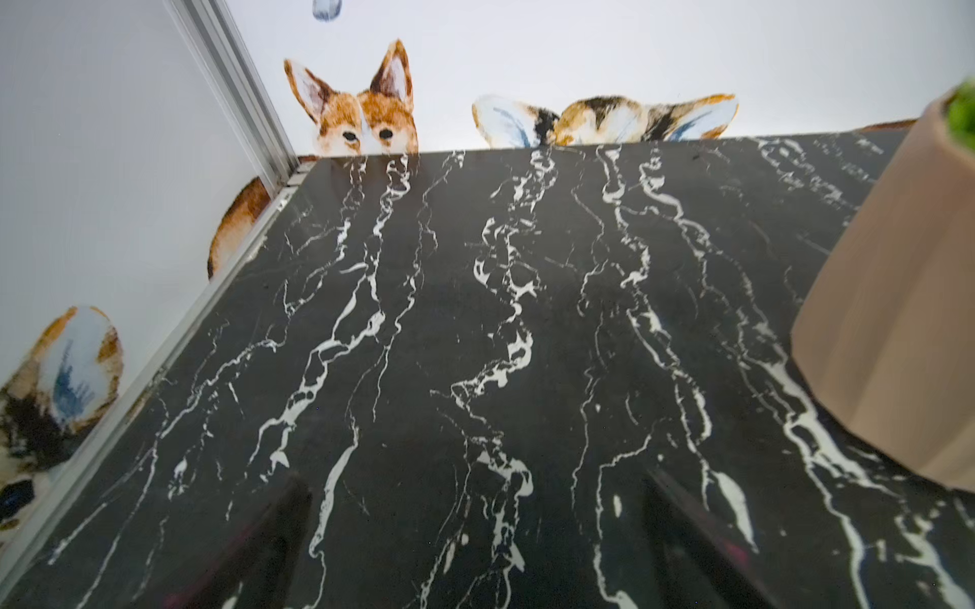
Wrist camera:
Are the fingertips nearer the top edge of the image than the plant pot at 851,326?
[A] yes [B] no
[B]
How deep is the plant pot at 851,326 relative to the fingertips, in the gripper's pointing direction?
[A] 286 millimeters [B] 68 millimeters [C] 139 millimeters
[B]
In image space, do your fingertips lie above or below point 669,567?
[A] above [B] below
[A]
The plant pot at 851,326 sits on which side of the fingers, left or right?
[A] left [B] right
[B]
